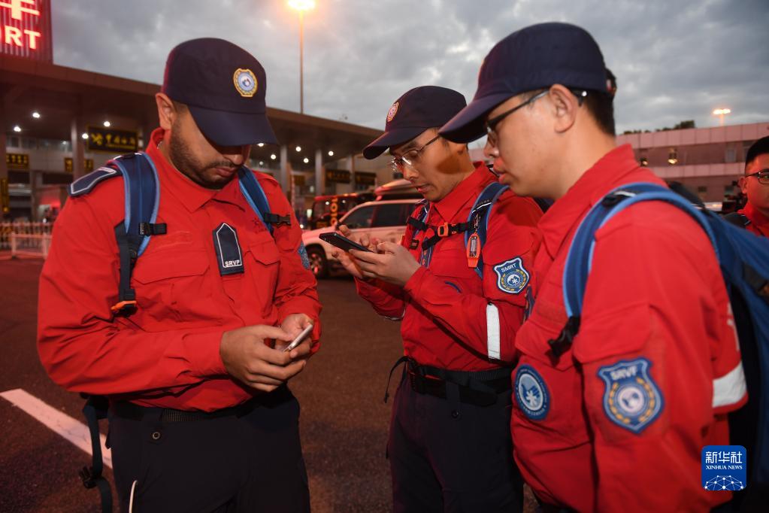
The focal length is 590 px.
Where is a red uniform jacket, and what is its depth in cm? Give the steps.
Position in the image: (165, 292)
Edges: (37, 343), (301, 239)
Apparent size = √((301 − 37)² + (343 − 239)²) = 284 px
Actual size ≈ 54.4 cm
Depth = focal length × actual size / apparent size = 590 × 54.4 / 284 = 113.0 cm
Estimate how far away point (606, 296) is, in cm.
74.7
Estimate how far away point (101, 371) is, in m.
1.064
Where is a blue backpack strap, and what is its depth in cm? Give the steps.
Position in the image: (588, 245)
Edges: (548, 342), (658, 185)
Apparent size = √((658 − 548)² + (342 − 185)²) = 192 px
Actual size ≈ 26.3 cm
Depth = focal length × actual size / apparent size = 590 × 26.3 / 192 = 80.8 cm
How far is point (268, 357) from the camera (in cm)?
104.5
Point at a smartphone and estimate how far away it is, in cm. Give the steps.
Position in the image: (341, 241)
Edges: (320, 235), (371, 251)
Apparent size = √((371 − 320)² + (251 − 235)²) = 53 px
Actual size ≈ 12.7 cm
Depth = focal length × actual size / apparent size = 590 × 12.7 / 53 = 141.4 cm
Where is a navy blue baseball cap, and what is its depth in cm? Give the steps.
Position in the image: (530, 72)
Edges: (439, 132), (591, 38)
Apparent size = √((591 − 439)² + (132 − 38)²) = 179 px
Actual size ≈ 28.0 cm
Depth = focal length × actual size / apparent size = 590 × 28.0 / 179 = 92.3 cm
